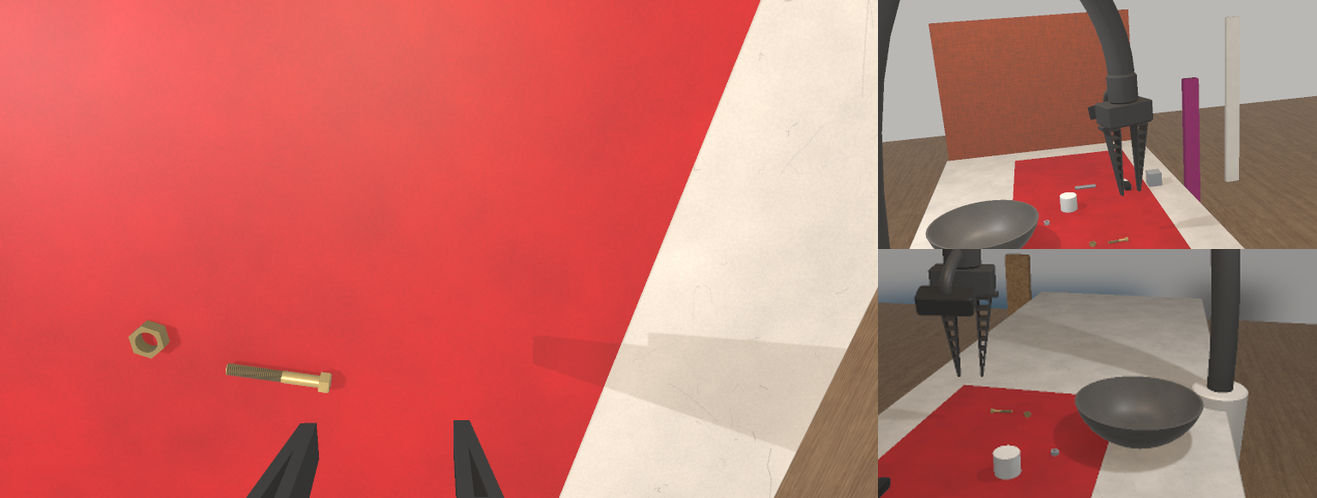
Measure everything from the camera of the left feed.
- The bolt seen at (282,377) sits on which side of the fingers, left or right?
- Left
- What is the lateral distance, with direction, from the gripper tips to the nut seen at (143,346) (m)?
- Left by 0.08 meters
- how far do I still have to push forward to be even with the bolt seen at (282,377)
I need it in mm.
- 65 millimeters
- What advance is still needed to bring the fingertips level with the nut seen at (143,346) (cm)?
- 7 centimeters
